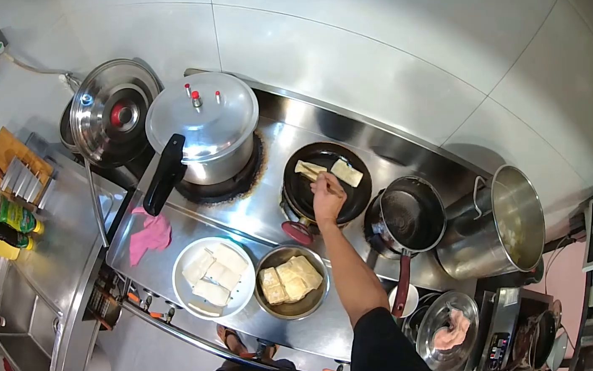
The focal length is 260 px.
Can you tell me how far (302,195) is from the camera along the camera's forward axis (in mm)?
869

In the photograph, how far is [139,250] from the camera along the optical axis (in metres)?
0.706

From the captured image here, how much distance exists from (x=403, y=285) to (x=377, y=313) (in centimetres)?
24.8

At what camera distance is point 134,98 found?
0.792m

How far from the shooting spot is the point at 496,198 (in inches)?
23.88

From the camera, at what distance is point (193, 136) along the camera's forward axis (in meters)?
0.589

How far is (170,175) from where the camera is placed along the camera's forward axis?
54.0 cm

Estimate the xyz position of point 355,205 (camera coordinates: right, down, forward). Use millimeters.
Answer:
(174, 59, 753)

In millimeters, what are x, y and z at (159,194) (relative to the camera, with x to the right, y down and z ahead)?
(-307, 22, 521)

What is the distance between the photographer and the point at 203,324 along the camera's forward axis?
1.271 meters

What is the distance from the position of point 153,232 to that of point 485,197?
996mm

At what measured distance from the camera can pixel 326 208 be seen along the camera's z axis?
61.3cm

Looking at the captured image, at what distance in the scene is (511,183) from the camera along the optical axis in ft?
2.049

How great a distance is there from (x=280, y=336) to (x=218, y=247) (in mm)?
337

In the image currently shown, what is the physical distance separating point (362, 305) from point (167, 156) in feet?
1.683

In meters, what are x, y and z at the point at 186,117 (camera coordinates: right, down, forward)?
(-0.276, -0.173, 0.593)

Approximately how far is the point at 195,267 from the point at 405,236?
650mm

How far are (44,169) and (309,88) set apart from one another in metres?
1.067
